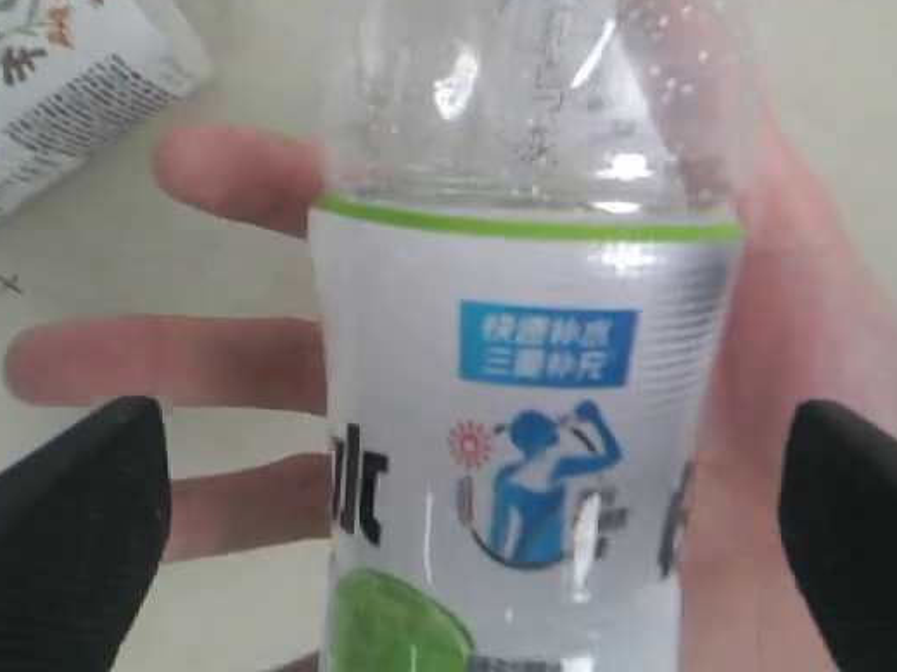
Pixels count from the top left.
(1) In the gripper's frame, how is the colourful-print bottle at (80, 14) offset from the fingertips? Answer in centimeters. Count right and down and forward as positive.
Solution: [-11.1, -4.4, 14.8]
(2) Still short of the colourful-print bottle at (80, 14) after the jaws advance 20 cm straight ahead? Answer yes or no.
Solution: No
